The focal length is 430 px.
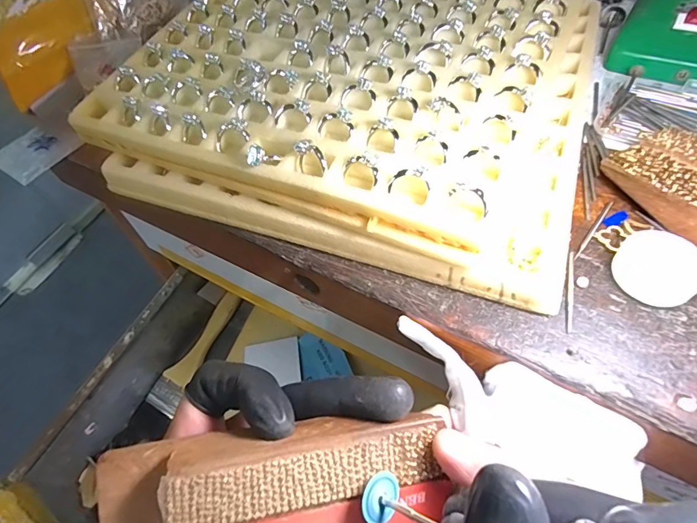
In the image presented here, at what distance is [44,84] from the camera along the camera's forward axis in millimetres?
300

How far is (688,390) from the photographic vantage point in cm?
16.6

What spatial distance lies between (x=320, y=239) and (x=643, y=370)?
0.15m

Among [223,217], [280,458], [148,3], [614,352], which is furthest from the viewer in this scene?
[148,3]

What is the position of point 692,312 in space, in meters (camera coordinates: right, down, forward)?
(0.145, 0.021, 0.182)

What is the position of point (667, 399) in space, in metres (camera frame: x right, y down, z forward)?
(0.121, 0.052, 0.166)

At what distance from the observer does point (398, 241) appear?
19.2cm

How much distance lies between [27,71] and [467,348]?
339 millimetres

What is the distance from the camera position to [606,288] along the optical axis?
0.632ft

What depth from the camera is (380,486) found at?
0.527 ft

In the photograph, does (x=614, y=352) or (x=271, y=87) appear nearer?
(x=614, y=352)

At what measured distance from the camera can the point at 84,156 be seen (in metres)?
0.29

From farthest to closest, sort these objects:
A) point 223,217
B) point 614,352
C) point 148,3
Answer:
point 148,3 → point 223,217 → point 614,352

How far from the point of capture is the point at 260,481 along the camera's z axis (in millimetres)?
155

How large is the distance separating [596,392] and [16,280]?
1.67 metres

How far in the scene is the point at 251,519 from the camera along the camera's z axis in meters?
0.15

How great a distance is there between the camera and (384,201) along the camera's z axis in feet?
0.63

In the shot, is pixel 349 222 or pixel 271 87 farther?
pixel 271 87

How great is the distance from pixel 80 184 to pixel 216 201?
14.2 cm

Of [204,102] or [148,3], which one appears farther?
[148,3]

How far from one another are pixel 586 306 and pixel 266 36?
245mm

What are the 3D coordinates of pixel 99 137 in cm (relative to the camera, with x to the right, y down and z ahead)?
(-15.1, -7.6, 25.4)

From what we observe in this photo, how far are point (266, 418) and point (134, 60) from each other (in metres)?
0.25
